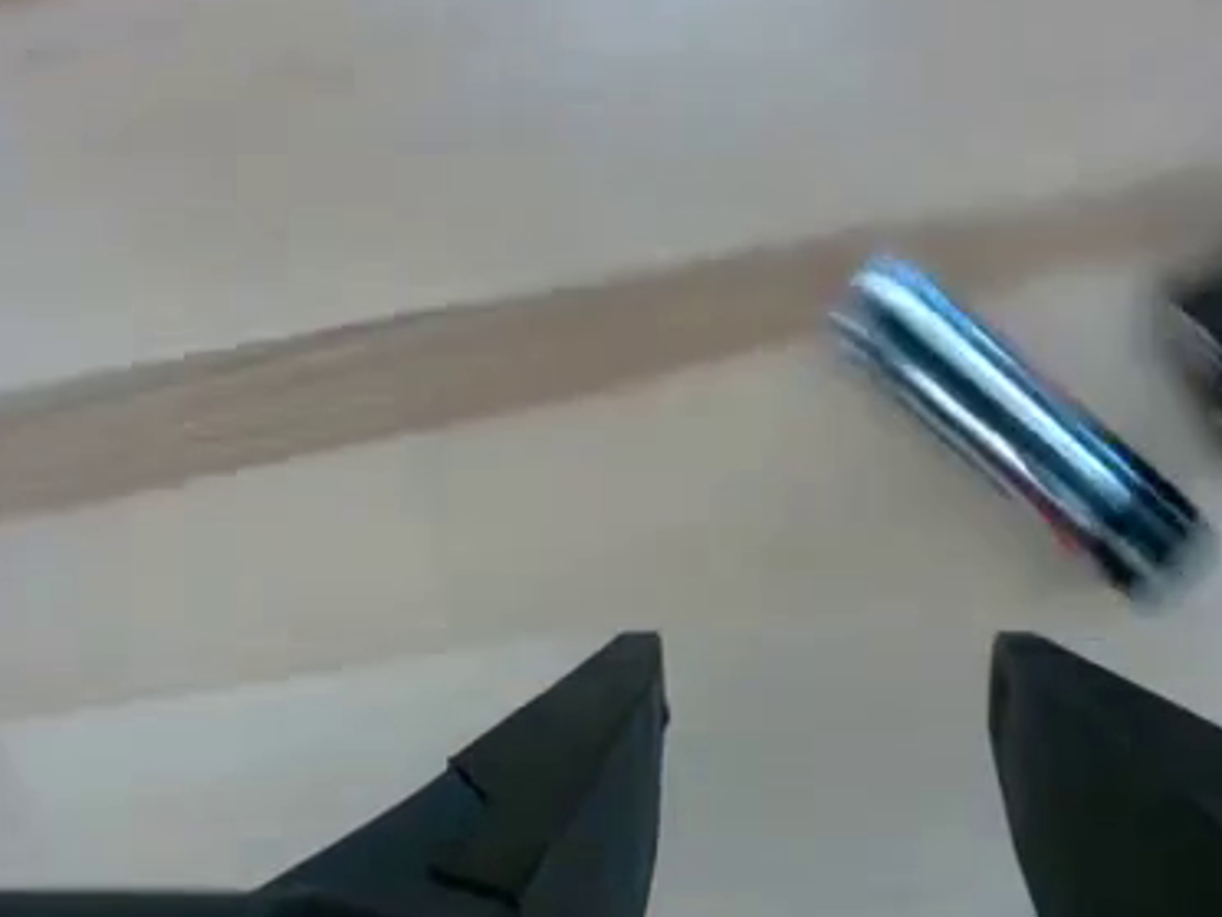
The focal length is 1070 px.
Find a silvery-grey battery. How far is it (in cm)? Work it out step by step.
Location: (947, 366)
Endpoints: (852, 286), (1189, 574)
Apparent size = sqrt((1189 - 852)**2 + (574 - 286)**2) = 443 px
Actual size ~ 5.5 cm
Depth = focal length * actual size / apparent size = 1070 * 5.5 / 443 = 13.3 cm
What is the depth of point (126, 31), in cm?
13.0
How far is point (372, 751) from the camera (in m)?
0.15
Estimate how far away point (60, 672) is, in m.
0.15
